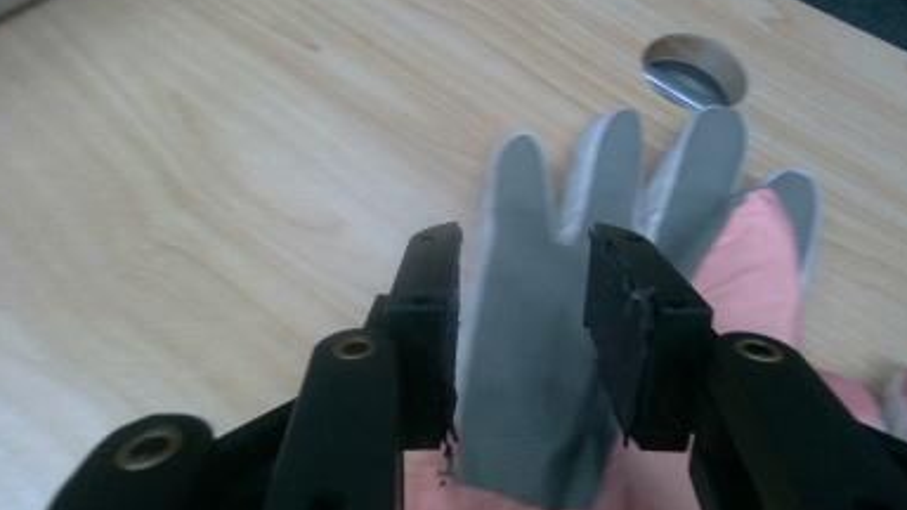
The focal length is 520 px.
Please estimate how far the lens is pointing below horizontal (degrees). 64
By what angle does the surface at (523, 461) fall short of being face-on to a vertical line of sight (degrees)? 18
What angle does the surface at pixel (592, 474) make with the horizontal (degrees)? 7
